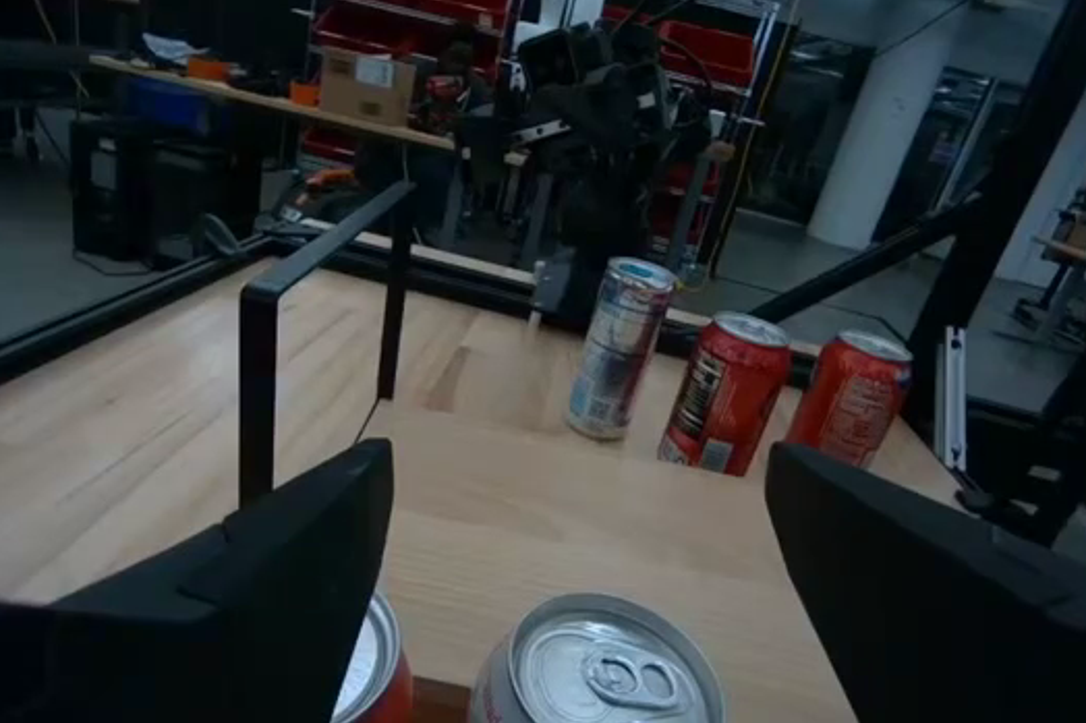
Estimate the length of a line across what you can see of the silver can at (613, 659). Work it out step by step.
Physical size ~ 5.7 cm
Opposite edges: (488, 659), (705, 659)
Apparent size = 705 - 488 = 217 px
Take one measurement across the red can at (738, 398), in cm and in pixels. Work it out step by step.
Physical size ~ 6.0 cm
Opposite edges: (685, 380), (769, 410)
Apparent size = sqrt((769 - 685)**2 + (410 - 380)**2) = 89 px
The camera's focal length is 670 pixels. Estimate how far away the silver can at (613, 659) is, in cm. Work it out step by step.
Depth = focal length * physical size / apparent size = 670 * 5.7 / 217 = 17.6 cm
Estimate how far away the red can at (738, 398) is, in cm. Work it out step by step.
Depth = focal length * physical size / apparent size = 670 * 6.0 / 89 = 45.2 cm
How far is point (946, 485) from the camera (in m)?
0.59
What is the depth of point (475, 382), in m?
0.58
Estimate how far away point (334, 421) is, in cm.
47.2
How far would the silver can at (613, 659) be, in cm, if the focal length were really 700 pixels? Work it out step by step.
Depth = focal length * physical size / apparent size = 700 * 5.7 / 217 = 18.4 cm
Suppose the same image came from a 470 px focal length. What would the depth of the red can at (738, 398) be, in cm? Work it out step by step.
Depth = focal length * physical size / apparent size = 470 * 6.0 / 89 = 31.7 cm
